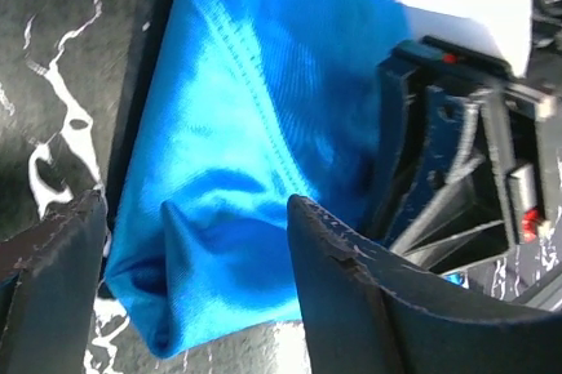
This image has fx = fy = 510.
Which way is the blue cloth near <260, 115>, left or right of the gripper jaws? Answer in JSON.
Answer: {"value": "right"}
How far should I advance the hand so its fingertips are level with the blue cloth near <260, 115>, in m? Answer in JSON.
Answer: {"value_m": 0.057}
